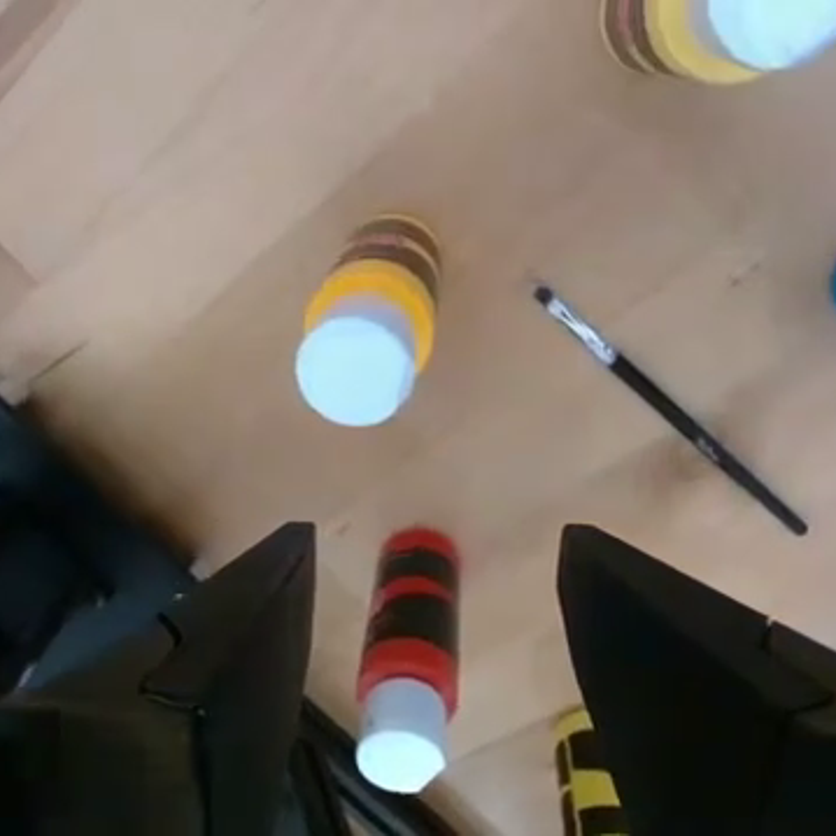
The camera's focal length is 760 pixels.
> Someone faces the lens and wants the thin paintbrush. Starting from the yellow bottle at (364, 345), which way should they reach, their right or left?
left
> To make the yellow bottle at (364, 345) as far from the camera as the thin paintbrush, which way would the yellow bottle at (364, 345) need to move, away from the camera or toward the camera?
away from the camera
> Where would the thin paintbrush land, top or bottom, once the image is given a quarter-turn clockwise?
bottom
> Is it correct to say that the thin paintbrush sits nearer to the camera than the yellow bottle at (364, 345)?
no
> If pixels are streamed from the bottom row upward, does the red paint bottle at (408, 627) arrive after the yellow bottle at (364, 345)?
no
